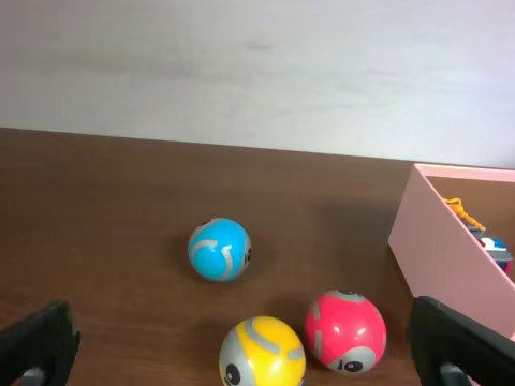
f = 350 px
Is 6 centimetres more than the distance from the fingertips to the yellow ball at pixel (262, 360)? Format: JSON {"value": false}
